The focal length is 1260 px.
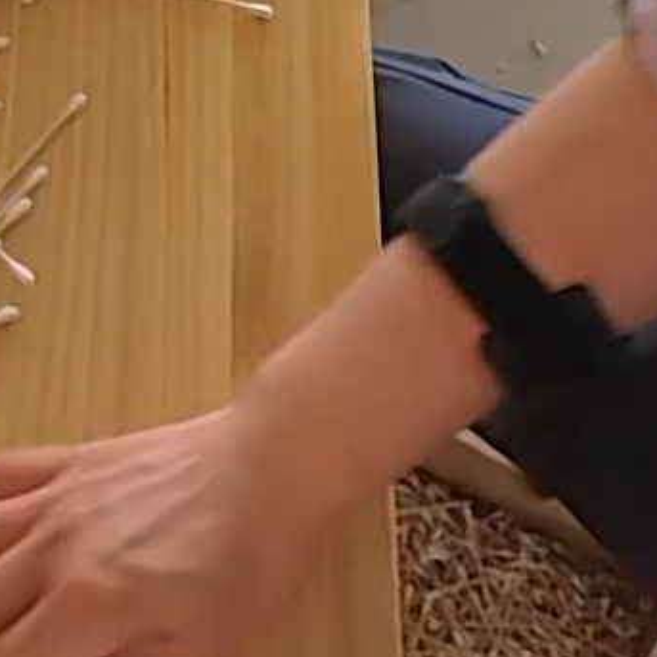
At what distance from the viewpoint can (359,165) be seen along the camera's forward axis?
52.3 cm

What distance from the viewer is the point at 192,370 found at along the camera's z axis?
1.576 ft

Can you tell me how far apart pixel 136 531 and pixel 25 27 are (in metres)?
0.253

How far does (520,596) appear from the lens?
3.038 ft

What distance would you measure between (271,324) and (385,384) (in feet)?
0.435

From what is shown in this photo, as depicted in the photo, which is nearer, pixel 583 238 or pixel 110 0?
pixel 583 238

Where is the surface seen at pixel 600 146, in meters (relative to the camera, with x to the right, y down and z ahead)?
(0.074, -0.050, 0.345)

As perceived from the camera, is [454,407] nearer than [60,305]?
Yes

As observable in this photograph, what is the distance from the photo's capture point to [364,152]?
52.6 centimetres

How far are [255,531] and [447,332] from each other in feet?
0.267

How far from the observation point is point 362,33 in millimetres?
556

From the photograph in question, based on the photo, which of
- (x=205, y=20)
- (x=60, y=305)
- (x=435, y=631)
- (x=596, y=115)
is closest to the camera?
(x=596, y=115)

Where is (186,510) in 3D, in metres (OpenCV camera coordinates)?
(-0.042, 0.054, 0.379)

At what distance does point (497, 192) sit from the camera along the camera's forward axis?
0.358 meters

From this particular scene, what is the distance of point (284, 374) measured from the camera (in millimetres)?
383

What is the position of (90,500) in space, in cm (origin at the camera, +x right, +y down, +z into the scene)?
(-7.3, 5.3, 38.9)

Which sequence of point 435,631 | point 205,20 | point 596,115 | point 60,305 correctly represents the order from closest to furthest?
point 596,115
point 60,305
point 205,20
point 435,631

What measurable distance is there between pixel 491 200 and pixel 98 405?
0.186 metres

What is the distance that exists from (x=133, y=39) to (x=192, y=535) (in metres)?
0.244

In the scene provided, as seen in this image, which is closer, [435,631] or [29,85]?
[29,85]

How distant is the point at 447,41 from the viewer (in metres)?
1.137

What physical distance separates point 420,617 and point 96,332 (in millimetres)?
499

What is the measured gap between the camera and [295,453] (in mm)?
376
